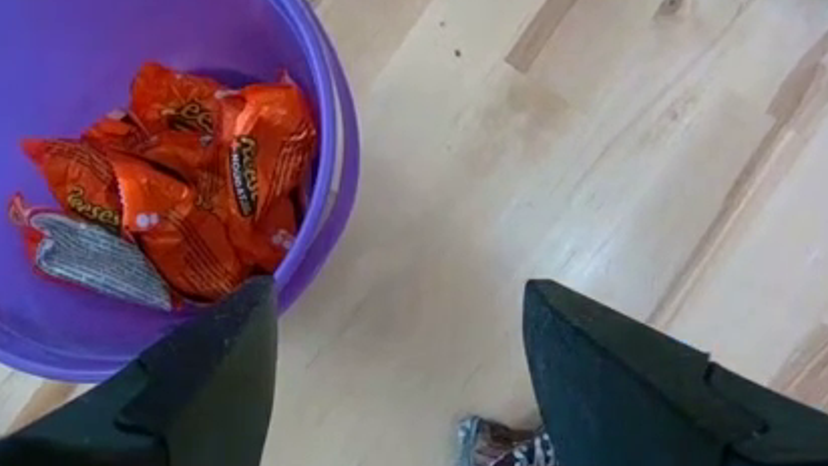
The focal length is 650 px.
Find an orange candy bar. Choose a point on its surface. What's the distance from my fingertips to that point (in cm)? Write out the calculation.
Where the fingertips would meet: at (403, 306), depth ~ 11.0 cm
Orange candy bar: at (77, 169), depth ~ 26.2 cm
Ahead = object depth - fingertip depth = 26.2 - 11.0 = 15.2 cm
Right of the fingertips ~ -11.7 cm
Down from the fingertips ~ -2.8 cm
Total distance = sqrt(ahead**2 + right**2 + down**2) = sqrt(15.2**2 + (-11.7)**2 + (-2.8)**2) = 19.4 cm
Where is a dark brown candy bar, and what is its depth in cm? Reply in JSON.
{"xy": [505, 450], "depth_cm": 27.3}
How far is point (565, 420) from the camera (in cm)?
9.1
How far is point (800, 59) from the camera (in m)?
0.290
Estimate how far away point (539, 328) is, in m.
0.099
